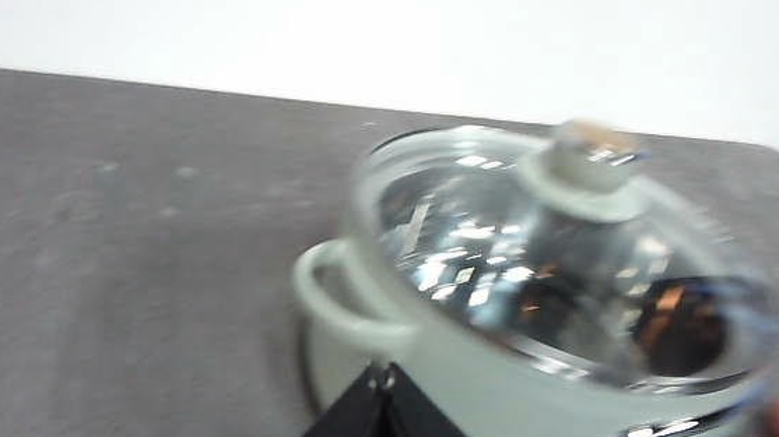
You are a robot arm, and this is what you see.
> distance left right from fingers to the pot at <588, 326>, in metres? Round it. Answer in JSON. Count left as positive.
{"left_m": -0.14}
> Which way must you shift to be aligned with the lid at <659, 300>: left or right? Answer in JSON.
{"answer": "right"}
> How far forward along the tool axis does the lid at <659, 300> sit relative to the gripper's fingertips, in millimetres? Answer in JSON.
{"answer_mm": 254}
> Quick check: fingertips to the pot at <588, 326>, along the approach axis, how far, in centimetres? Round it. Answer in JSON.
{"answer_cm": 27}
